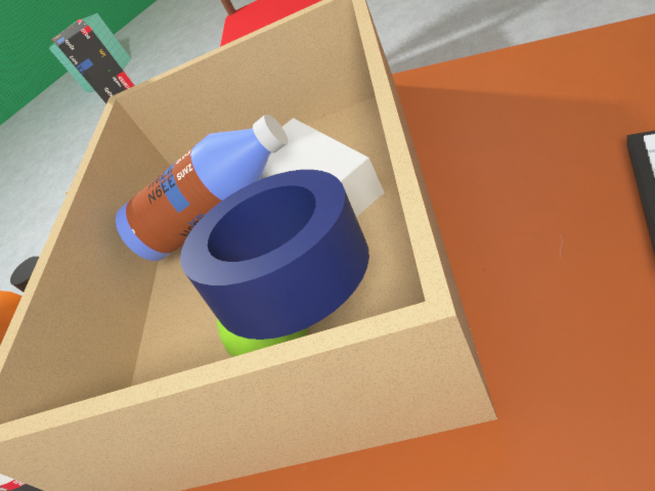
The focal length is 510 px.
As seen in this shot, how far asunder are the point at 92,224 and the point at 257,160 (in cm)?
16.4

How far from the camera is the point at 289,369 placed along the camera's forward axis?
253mm

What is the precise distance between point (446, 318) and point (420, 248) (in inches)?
1.76

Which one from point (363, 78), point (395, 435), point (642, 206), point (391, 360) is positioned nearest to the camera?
point (391, 360)

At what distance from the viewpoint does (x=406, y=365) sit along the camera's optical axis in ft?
0.845

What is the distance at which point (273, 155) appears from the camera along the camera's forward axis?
1.644ft

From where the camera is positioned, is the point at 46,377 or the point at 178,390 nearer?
the point at 178,390

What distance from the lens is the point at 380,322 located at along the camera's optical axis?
24.2 centimetres

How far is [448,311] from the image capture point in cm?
23.1

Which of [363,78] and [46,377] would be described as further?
[363,78]

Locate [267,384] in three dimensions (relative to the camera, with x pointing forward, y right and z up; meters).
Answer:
(0.262, -0.031, -0.071)

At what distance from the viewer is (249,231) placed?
37.0 centimetres

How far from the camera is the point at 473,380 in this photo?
10.74 inches

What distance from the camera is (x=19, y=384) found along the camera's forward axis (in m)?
0.342

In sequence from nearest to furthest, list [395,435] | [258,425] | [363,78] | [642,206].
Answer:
1. [258,425]
2. [395,435]
3. [642,206]
4. [363,78]

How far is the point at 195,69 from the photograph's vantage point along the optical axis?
1.787 feet

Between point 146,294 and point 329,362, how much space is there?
312 mm

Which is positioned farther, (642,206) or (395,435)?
(642,206)

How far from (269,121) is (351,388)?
0.815ft

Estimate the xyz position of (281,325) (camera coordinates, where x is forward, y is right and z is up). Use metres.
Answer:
(0.305, -0.027, -0.048)

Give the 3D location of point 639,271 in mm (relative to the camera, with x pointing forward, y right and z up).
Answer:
(335, 204, -17)

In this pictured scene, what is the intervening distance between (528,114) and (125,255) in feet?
1.317

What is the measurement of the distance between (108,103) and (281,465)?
429mm
